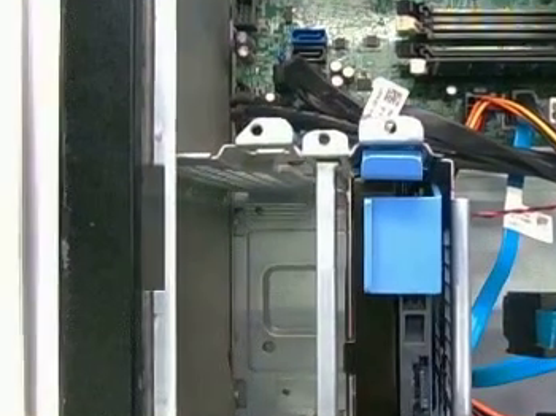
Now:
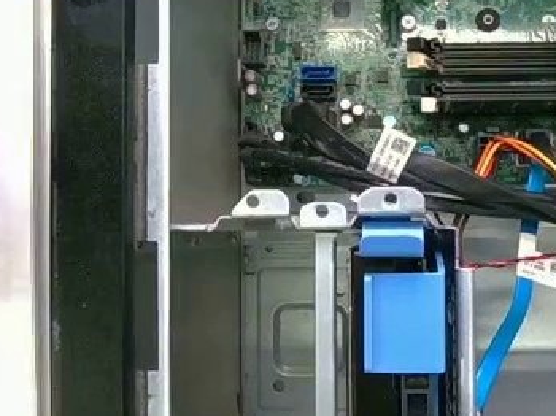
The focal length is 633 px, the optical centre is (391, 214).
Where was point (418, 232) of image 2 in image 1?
[417, 157]
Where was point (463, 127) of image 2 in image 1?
[451, 90]
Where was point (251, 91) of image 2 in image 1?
[243, 52]
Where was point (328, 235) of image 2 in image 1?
[329, 165]
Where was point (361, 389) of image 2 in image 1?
[361, 315]
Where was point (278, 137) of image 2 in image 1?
[270, 98]
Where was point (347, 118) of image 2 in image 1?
[337, 79]
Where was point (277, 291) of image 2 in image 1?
[266, 253]
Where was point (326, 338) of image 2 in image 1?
[327, 265]
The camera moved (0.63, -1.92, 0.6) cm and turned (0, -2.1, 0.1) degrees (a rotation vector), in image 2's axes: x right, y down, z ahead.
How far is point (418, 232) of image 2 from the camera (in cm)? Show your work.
In image 1: (417, 157)
Lens distortion: small
Without the rotation = (417, 157) rotated by (0, 2.1, -0.1) degrees = (440, 157)
Disparity in y = 157 - 232 = -75 px
Pixels from centre = 157 - 214 = -57 px
Depth = (focal length × move down - pixels from centre × move ahead) / disparity = (633 × (-1.92) - (-57) × 0.6) / (-75) = (-1215.36 - (-34.2)) / (-75) = -1181.16 / (-75) = 15.7 cm
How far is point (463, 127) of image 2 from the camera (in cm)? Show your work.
In image 1: (451, 90)
Lens distortion: small
Without the rotation = (451, 90) rotated by (0, 2.1, -0.1) degrees = (474, 89)
Disparity in y = 89 - 127 = -38 px
Pixels from centre = 89 - 214 = -125 px
Depth = (focal length × move down - pixels from centre × move ahead) / disparity = (633 × (-1.92) - (-125) × 0.6) / (-38) = (-1215.36 - (-75)) / (-38) = -1140.36 / (-38) = 30.0 cm
